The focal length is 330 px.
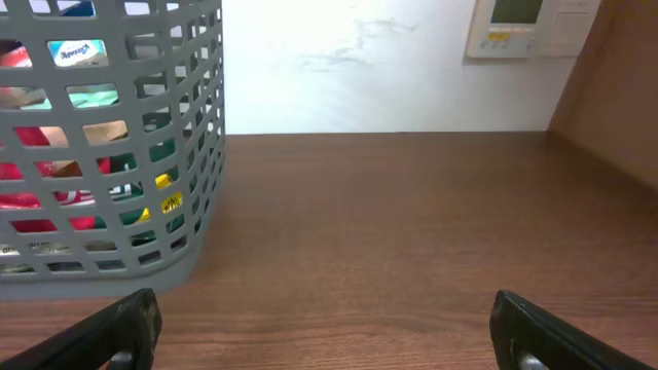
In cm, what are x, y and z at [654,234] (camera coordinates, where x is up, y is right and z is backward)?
(-6.2, 39.7, -40.0)

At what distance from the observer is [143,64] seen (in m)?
0.198

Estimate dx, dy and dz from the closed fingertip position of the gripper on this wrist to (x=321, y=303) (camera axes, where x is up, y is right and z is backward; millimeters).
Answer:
(-73, -4, -205)

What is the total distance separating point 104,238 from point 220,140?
0.582ft

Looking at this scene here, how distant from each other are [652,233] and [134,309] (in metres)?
0.548

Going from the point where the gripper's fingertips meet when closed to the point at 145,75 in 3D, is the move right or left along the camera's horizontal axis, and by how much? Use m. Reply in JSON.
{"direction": "left", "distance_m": 0.110}

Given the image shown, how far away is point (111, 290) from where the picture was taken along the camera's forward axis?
0.965 ft

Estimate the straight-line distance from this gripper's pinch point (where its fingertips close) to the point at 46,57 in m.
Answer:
0.194

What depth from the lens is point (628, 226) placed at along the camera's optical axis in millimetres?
412

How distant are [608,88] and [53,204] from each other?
77.3 cm

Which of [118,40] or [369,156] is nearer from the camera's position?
[118,40]

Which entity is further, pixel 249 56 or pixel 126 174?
pixel 249 56

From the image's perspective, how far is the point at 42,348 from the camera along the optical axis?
6.1 cm

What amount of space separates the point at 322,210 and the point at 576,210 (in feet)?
1.110

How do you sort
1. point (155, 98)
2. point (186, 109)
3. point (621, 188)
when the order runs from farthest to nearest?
point (621, 188)
point (186, 109)
point (155, 98)

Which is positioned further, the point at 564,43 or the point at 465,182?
the point at 564,43

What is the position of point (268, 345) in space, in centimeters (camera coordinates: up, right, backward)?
(-12.9, -4.5, -26.4)

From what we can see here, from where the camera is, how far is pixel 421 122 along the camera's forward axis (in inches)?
25.24

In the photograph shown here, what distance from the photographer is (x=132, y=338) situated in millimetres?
81

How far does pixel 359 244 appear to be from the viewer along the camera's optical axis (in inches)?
14.57

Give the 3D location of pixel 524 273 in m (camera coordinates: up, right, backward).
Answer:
(-0.092, 0.203, -0.338)

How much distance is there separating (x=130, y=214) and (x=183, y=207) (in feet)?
0.138

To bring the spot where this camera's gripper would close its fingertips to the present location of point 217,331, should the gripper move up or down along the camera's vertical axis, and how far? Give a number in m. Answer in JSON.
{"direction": "down", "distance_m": 0.087}

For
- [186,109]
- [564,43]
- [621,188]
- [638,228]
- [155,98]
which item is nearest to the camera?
[155,98]

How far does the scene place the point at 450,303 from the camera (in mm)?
304

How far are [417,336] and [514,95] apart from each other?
0.543 meters

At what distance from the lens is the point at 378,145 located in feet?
1.937
